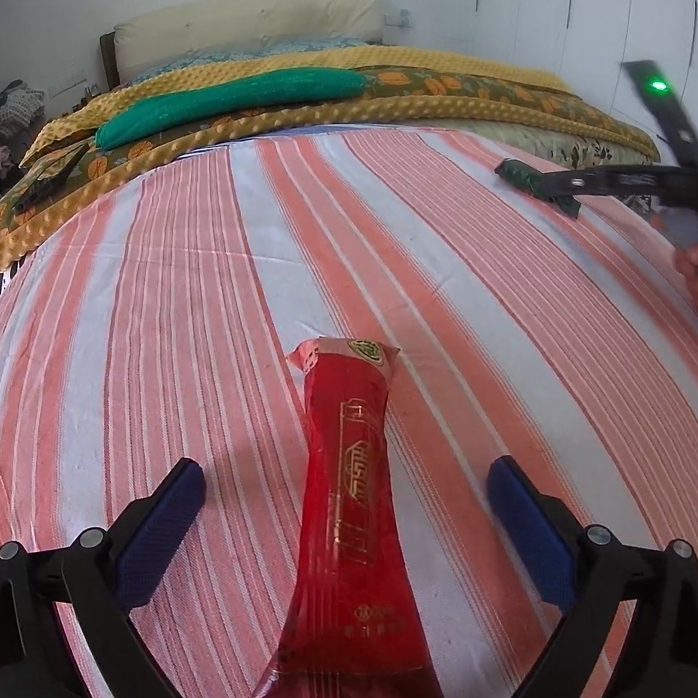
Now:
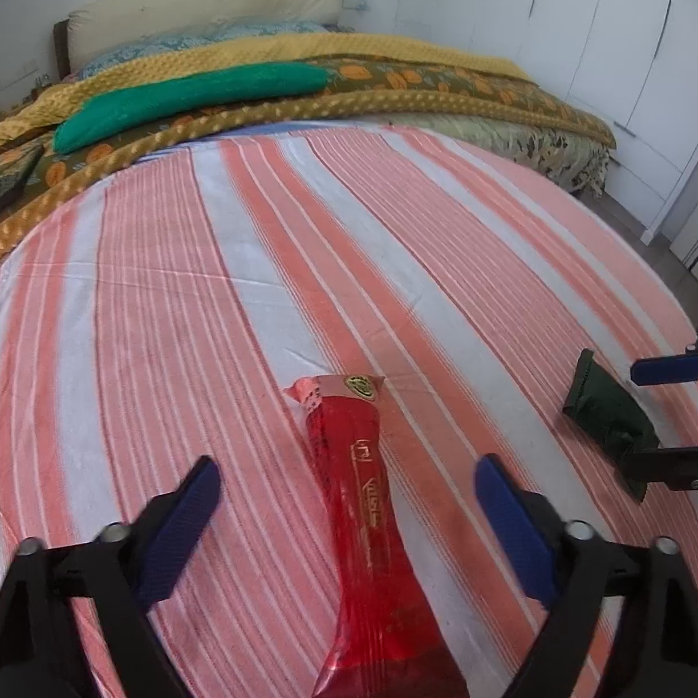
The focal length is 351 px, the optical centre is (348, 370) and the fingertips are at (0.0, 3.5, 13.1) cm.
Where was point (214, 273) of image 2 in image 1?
[236, 251]
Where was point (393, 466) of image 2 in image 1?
[401, 446]
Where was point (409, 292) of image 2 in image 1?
[437, 273]
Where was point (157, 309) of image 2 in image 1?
[176, 283]
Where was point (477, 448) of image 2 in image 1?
[503, 434]
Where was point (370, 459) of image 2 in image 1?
[362, 420]
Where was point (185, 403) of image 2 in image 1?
[187, 369]
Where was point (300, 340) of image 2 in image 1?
[315, 314]
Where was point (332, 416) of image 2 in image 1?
[325, 373]
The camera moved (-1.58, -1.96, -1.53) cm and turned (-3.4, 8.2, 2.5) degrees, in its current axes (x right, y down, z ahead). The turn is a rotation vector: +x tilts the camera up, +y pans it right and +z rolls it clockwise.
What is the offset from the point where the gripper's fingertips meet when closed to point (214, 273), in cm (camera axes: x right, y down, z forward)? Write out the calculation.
In image 1: (236, 251)
Lens distortion: small
With the camera's turn undone = (236, 251) rotated by (3.4, -8.2, -2.5) degrees = (168, 226)
Parallax in y = 226 − 273 = -47 px
Pixels from centre = 226 − 370 = -144 px
Depth = (focal length × move down − pixels from centre × move ahead) ÷ parallax = (351 × (-1.96) − (-144) × (-1.53)) ÷ (-47) = (-687.96 − 220.32) ÷ (-47) = -908.28 ÷ (-47) = 19.3 cm
Right of the camera ≈ -8.0 cm
Down from the camera ≈ -5.8 cm
From the fingertips = (right, down, depth) − fingertips = (-8.0, -5.8, 19.3) − (0.0, 3.5, 13.1) = (-8.0, -9.3, 6.2) cm
If I closed now, would that point be between the fingertips? no
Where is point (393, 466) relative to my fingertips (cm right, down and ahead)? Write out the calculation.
In image 1: (401, 446)
Lens distortion: small
With the camera's turn undone = (401, 446) rotated by (3.4, -8.2, -2.5) degrees = (353, 422)
Parallax in y = 422 − 466 = -44 px
Pixels from centre = 422 − 370 = 52 px
Depth = (focal length × move down − pixels from centre × move ahead) ÷ parallax = (351 × (-1.96) − 52 × (-1.53)) ÷ (-44) = (-687.96 − (-79.56)) ÷ (-44) = -608.4 ÷ (-44) = 13.8 cm
Right of the camera = (x − centre x) × depth ÷ focal length = (393 − 348) × 13.8 ÷ 351 = 1.8 cm
Down from the camera = (y − centre y) × depth ÷ focal length = (466 − 370) × 13.8 ÷ 351 = 3.8 cm
From the fingertips = (right, down, depth) − fingertips = (1.8, 3.8, 13.8) − (0.0, 3.5, 13.1) = (1.8, 0.3, 0.7) cm
If I closed now, would that point be between the fingertips? maybe
